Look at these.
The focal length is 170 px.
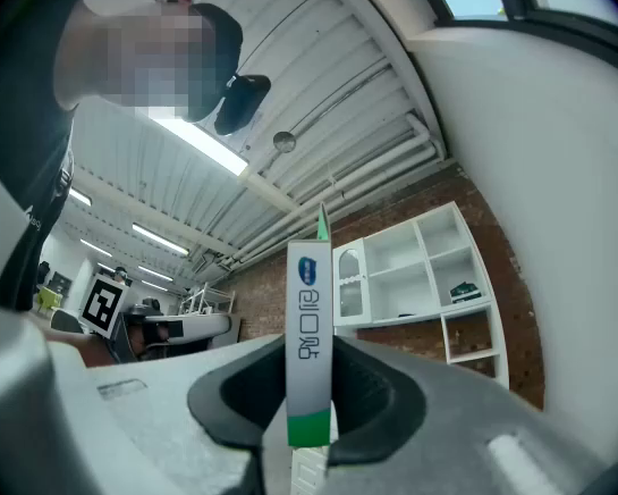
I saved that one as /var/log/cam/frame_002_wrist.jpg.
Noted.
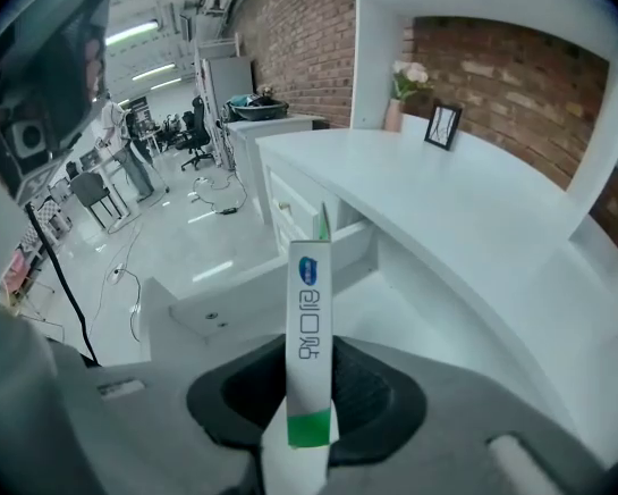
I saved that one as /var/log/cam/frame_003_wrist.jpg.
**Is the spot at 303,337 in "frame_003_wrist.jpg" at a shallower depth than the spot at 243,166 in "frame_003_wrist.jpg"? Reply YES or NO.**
YES

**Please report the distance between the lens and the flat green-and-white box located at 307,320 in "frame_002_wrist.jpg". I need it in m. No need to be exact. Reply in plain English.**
Roughly 0.1 metres.

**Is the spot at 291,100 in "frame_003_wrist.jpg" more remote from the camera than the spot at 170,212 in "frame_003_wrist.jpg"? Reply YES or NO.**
NO

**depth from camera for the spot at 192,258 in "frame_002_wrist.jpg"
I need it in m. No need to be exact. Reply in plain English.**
I'd estimate 4.2 metres.

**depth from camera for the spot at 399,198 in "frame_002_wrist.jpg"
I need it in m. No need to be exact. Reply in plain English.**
The spot at 399,198 in "frame_002_wrist.jpg" sits about 1.6 metres away.

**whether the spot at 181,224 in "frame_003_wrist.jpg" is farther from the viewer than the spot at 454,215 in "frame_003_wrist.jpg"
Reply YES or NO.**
YES

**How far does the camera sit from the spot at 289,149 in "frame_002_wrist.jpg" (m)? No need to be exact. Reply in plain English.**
Around 1.3 metres.

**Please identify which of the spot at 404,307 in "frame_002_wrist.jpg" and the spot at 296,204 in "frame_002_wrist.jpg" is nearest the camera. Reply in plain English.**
The spot at 404,307 in "frame_002_wrist.jpg" is closest.

